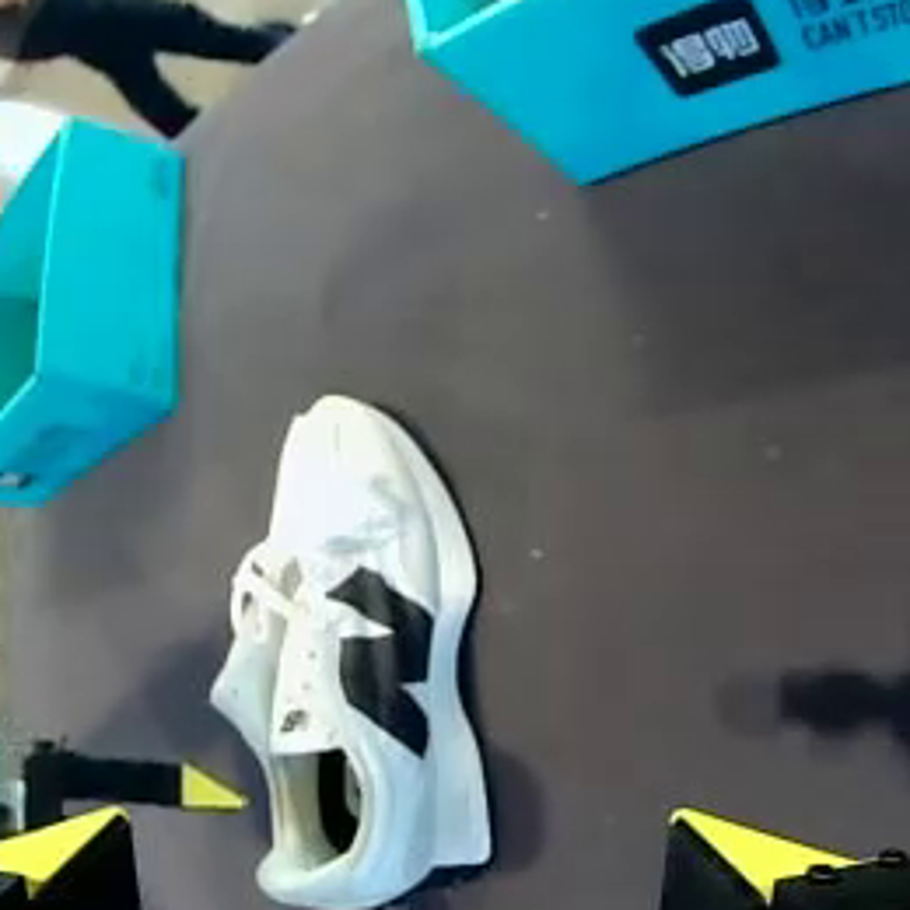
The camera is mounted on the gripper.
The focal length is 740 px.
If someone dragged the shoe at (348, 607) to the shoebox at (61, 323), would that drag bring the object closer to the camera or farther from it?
farther
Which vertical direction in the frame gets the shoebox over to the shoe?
down
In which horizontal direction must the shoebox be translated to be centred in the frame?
right
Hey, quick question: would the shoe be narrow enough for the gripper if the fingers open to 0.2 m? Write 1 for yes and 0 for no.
1
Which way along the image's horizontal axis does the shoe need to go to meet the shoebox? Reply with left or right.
left
